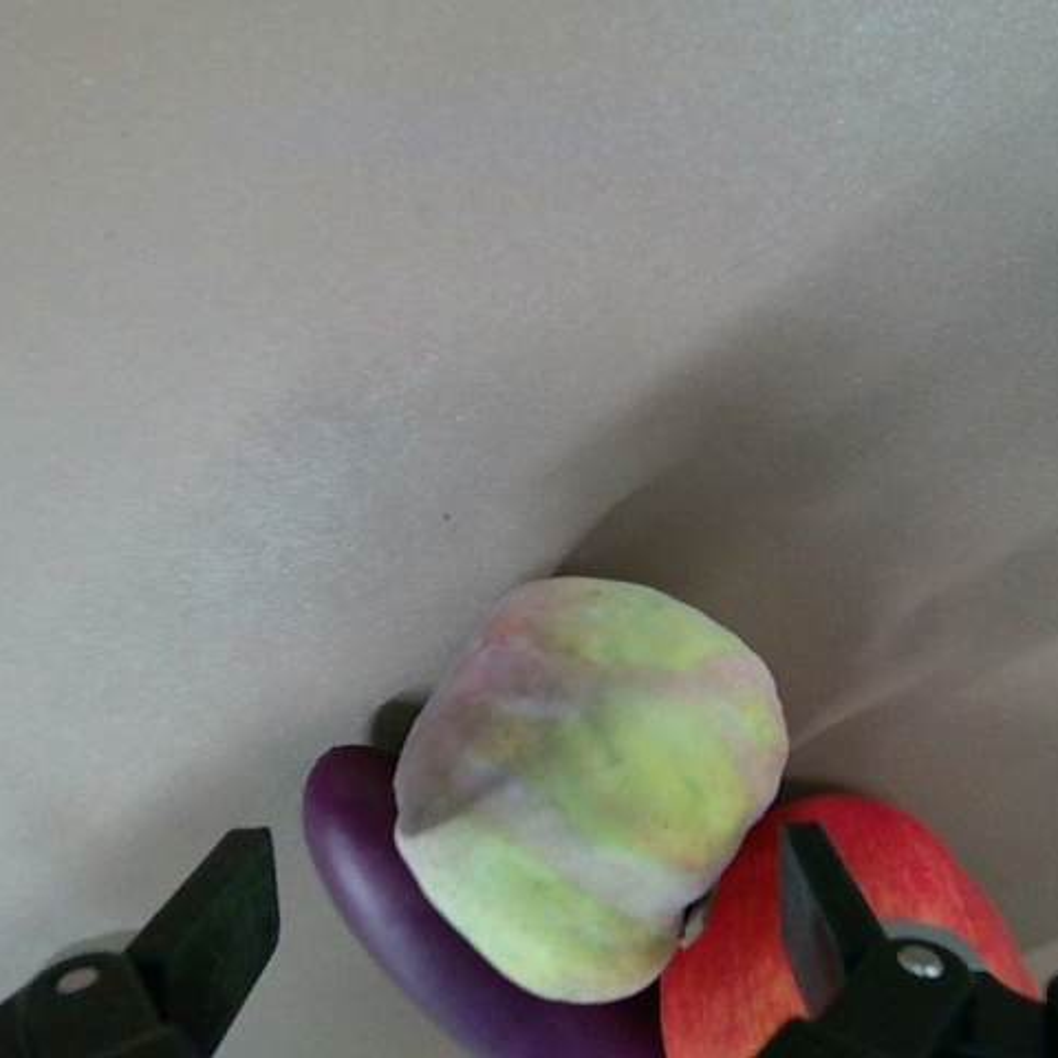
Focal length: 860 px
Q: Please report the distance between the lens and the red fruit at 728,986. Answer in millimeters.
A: Approx. 158 mm.
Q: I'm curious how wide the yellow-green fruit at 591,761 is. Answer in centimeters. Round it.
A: Approx. 6 cm.
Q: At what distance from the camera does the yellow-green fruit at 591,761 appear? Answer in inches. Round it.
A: Approx. 6 in.
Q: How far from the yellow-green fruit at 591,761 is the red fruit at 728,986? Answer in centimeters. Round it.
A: Approx. 5 cm.
